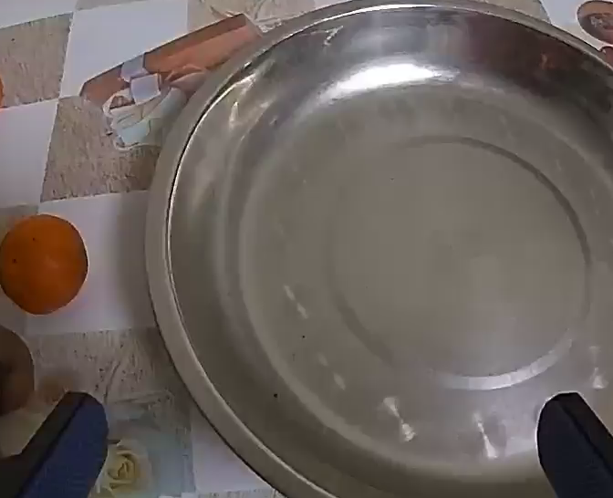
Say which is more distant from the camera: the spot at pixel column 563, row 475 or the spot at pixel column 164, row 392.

the spot at pixel column 164, row 392

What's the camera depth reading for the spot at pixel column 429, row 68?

25.2 cm

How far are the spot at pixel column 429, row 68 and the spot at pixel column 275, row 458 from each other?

18.9 cm

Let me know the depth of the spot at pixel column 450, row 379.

19.2 cm

